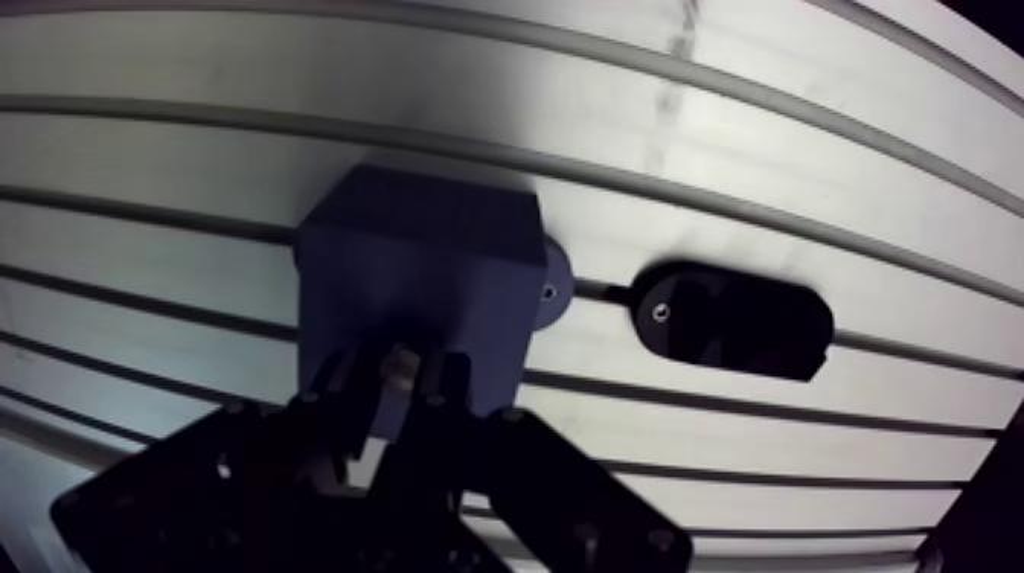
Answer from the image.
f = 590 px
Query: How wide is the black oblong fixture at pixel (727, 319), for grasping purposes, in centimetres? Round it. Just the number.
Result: 4
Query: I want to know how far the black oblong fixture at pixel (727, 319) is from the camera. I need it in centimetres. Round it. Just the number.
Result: 24
